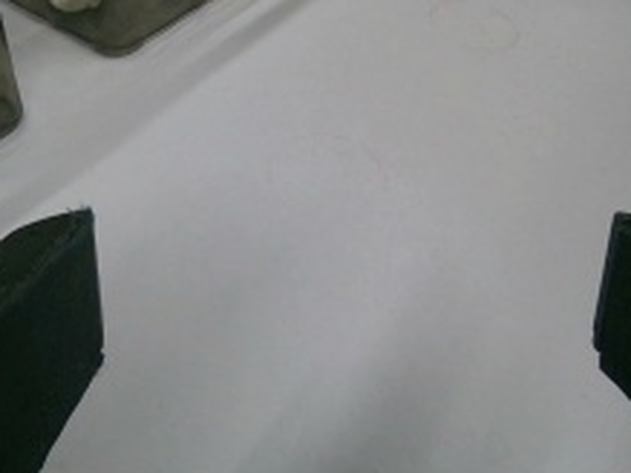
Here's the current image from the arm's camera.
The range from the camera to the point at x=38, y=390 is 0.079 m.
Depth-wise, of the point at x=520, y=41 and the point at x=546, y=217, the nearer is the point at x=546, y=217.
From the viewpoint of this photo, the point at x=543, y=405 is 0.168 m away.
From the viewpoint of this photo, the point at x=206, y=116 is 0.218 m away.
